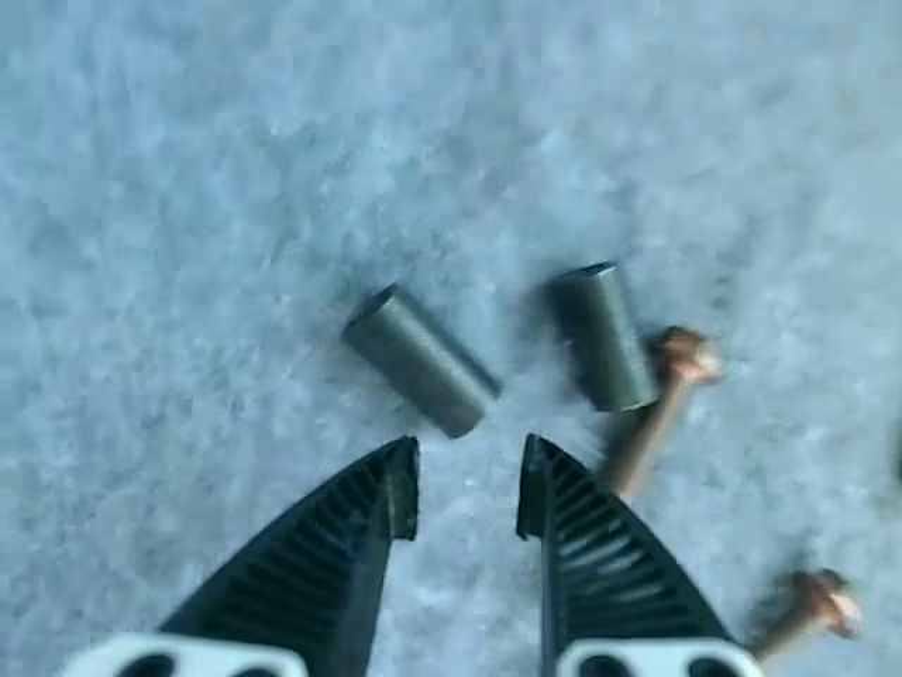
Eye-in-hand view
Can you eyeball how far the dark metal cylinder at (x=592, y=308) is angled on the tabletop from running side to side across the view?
around 68°
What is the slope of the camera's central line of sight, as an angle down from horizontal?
around 73°
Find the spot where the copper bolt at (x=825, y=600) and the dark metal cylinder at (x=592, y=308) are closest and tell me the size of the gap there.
around 7.8 cm
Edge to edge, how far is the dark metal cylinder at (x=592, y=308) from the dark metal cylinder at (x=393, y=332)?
around 2.2 cm
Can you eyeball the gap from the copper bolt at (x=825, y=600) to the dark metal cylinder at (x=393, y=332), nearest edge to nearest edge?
around 10.7 cm
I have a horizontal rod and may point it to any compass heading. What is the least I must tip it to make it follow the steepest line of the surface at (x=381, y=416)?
around 0°
